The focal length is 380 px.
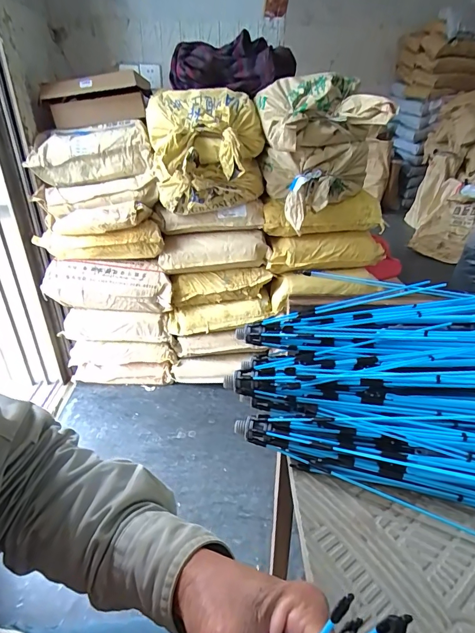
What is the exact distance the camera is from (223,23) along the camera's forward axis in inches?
52.99

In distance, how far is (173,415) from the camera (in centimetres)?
145.4

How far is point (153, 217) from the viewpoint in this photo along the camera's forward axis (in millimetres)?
1314

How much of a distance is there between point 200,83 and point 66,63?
1.903 ft

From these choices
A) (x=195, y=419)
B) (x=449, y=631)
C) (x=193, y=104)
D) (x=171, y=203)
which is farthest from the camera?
(x=195, y=419)

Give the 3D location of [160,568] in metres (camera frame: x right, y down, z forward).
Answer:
(-0.046, 0.152, 0.226)

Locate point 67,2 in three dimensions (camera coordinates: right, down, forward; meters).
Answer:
(-0.585, -1.082, 1.295)

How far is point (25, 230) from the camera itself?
1.271 meters

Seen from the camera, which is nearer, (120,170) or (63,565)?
(63,565)

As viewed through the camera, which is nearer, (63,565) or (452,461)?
(63,565)

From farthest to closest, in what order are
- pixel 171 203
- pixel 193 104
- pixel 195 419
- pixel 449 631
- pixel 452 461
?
pixel 195 419 → pixel 171 203 → pixel 193 104 → pixel 452 461 → pixel 449 631

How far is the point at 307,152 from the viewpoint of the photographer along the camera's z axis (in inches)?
47.73

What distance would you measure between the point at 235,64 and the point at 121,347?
107.6cm

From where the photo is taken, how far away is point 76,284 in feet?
4.406

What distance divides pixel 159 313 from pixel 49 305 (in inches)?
15.90

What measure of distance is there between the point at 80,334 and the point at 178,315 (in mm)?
390

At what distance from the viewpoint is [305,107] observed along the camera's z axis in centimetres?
112.6

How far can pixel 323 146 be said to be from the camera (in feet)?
3.904

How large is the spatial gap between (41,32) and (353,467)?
1.683m

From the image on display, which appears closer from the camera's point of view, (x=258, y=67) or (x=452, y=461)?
(x=452, y=461)

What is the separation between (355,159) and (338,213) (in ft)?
0.580

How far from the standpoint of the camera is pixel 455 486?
1.067 feet

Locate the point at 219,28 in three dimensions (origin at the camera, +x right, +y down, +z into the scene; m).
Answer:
(-0.066, -1.041, 1.358)
